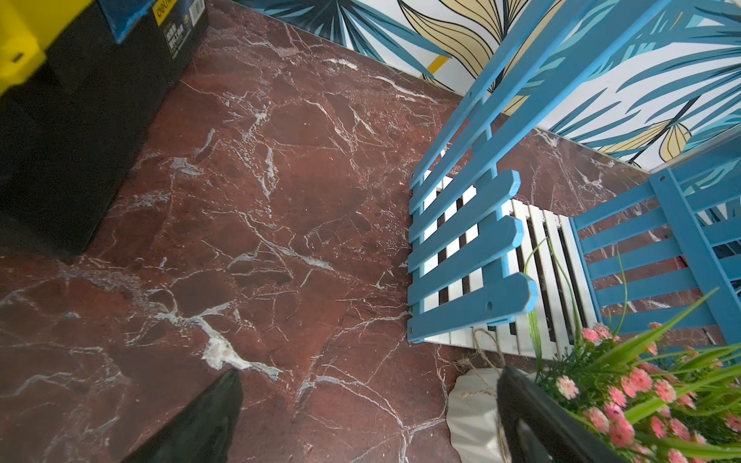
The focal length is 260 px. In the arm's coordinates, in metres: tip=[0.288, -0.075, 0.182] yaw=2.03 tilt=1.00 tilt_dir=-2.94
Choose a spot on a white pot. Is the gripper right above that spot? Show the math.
White pot: pixel (473, 408)
Spot straight below the gripper: (301, 375)
Gap right in the image ≈ 0.147 m
Gap up in the image ≈ -0.025 m
Image right, in the arm's axes = (cos(yaw), sin(yaw)) = (cos(2.03), sin(2.03)) = (-0.443, 0.896)
Image up, in the arm's axes = (-sin(yaw), cos(yaw)) = (-0.896, -0.443)
Move = gap right × image right + gap up × image up = 0.147 × (-0.443, 0.896) + (-0.025) × (-0.896, -0.443) = (-0.043, 0.143) m
Target = tip + move = (0.288, -0.075) + (-0.043, 0.143) = (0.245, 0.068) m
Distance to move = √((-0.043)² + 0.143²) = 0.149 m
Lined up (within 0.02 m)? 0.149 ≥ 0.02, so no
